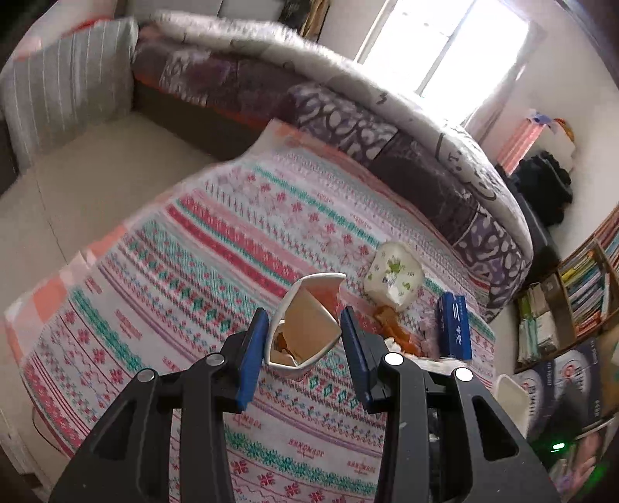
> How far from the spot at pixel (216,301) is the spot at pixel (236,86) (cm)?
about 58.2cm
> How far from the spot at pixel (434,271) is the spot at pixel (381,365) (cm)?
about 36.5cm
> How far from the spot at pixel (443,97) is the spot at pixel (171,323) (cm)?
about 268.6cm
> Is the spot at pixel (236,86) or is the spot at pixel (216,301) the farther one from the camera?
the spot at pixel (236,86)
